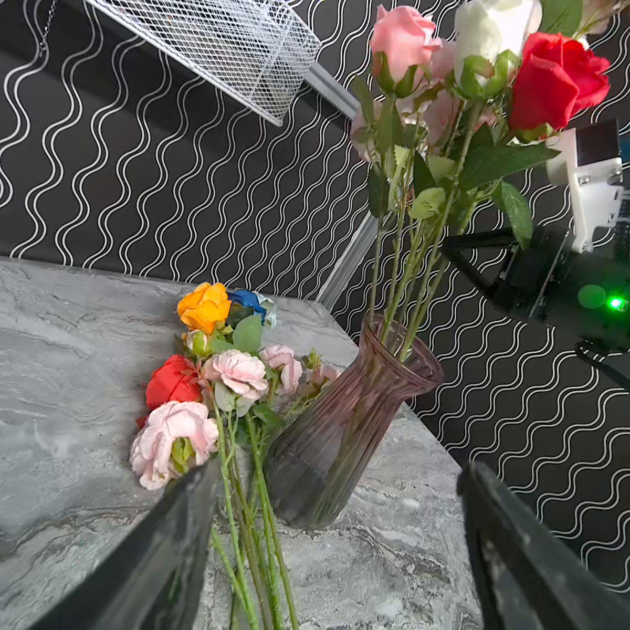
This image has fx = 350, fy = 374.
To set a cup at the far left of the pair in the image, next to which object should it go, the pale pink bloom at (234, 368) or the red bloom at (560, 84)?
The pale pink bloom.

Flicking between left and right images of a stereo camera here, which would appear to jump more: the ribbed smoky-pink vase or the red bloom at (560, 84)?
The red bloom.

Measuring sideways from the red bloom at (560, 84), which edge of the frame, left or right, could a ruler reach in the shortest distance?
Right.

